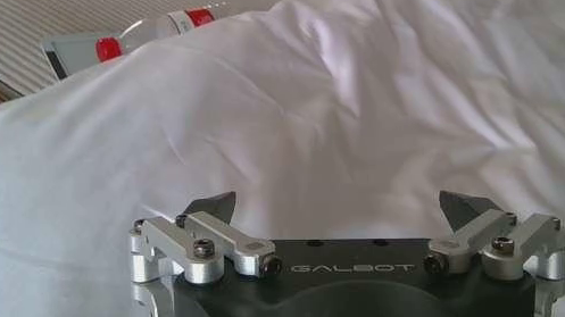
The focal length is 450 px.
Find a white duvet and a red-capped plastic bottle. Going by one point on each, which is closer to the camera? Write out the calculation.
White duvet: pixel (490, 63), depth ~ 49.6 cm
Red-capped plastic bottle: pixel (177, 23), depth ~ 57.3 cm
Comparison: 49.6 < 57.3
Closer: white duvet
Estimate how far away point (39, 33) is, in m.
0.57
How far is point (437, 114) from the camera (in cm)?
38.9
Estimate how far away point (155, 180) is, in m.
0.22
